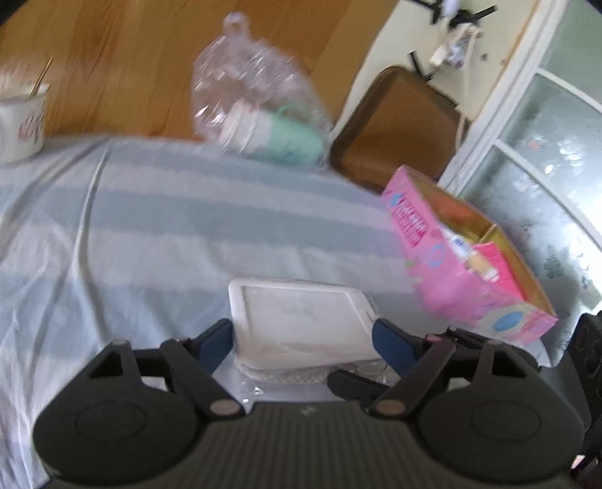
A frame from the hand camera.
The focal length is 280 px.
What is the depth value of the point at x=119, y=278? 6.6 inches
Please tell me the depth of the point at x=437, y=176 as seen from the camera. 27.6 inches
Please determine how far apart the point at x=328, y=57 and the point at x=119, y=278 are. 18.6 inches
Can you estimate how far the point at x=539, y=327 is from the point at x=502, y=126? 21.0 inches
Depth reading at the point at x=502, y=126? 21.6 inches
